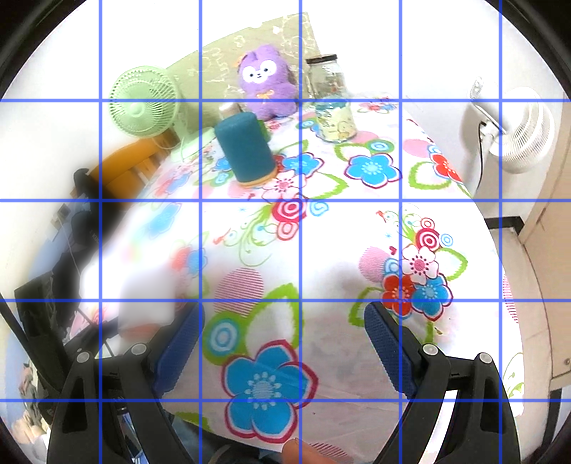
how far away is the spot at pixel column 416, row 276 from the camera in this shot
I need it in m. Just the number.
0.169
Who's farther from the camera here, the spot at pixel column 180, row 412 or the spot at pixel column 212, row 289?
spot at pixel column 212, row 289
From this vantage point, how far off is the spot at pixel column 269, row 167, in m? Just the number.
0.314
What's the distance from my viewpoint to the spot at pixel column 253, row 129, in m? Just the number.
0.267
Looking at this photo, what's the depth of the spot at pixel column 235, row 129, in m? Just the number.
0.256
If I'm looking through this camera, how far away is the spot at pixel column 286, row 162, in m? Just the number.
0.343
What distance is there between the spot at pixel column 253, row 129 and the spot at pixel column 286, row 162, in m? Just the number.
0.091
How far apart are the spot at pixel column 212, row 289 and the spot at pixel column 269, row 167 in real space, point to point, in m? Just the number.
0.193
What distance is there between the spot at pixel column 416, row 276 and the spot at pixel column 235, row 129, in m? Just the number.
0.270
